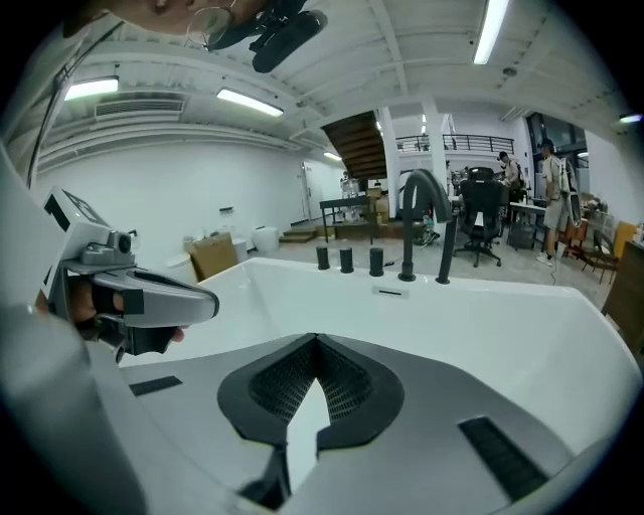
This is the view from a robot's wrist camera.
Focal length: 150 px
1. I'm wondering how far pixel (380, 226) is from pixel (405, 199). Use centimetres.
264.5
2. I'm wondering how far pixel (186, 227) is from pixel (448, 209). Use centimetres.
308.5
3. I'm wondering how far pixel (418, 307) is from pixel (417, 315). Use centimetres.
2.8
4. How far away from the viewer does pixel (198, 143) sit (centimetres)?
191.8
